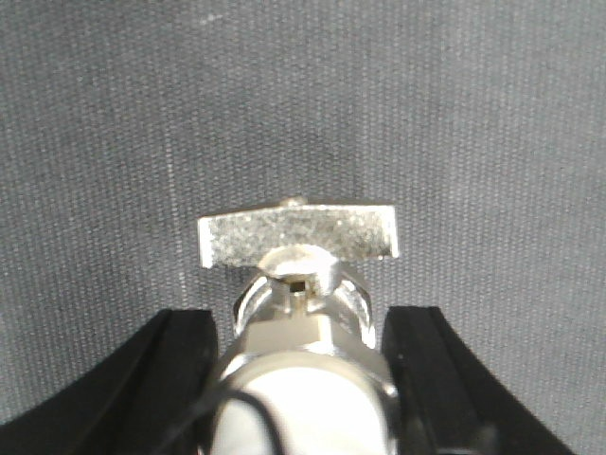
What's the camera's distance to point [92, 254], in cm? 15 cm
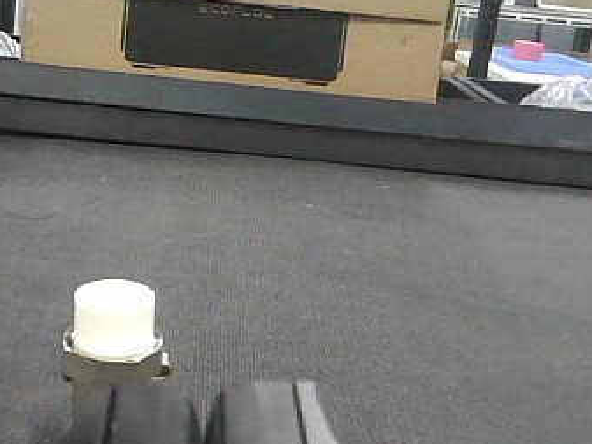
What's the camera's distance to point [162, 283], in cm? 59 cm
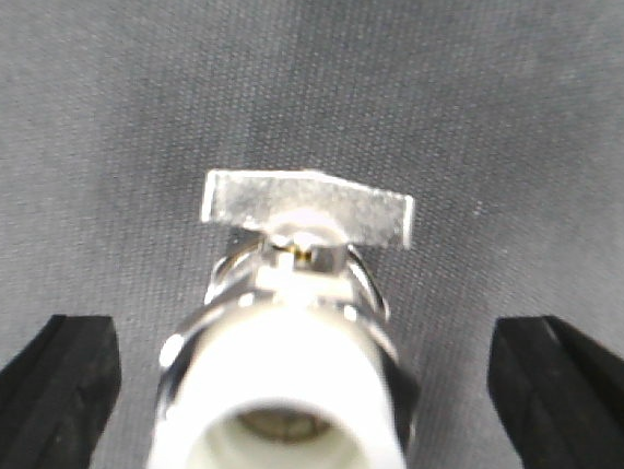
What's the camera's distance to point [440, 127], in cm? 17 cm
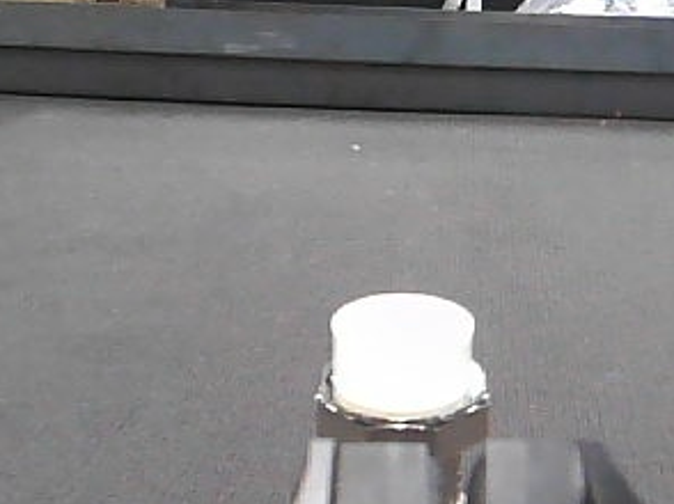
What's the camera's distance to point [173, 342], in cm? 54 cm
